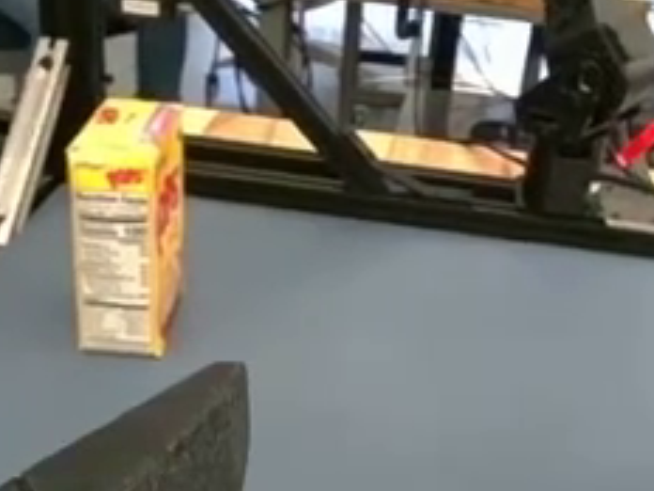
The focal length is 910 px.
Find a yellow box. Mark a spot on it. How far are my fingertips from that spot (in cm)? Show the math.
Where the fingertips would meet: pixel (521, 405), depth ≈ 10.9 cm
Yellow box: pixel (128, 150), depth ≈ 44.7 cm
Ahead = object depth − fingertip depth = 44.7 − 10.9 = 33.8 cm
Right of the fingertips ≈ -16.0 cm
Down from the fingertips ≈ -6.7 cm
Total distance = √(ahead² + right² + down²) = √(33.8² + (-16.0)² + (-6.7)²) = 38.0 cm
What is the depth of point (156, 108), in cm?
48.7
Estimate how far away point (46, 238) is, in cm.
60.7
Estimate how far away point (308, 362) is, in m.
0.52
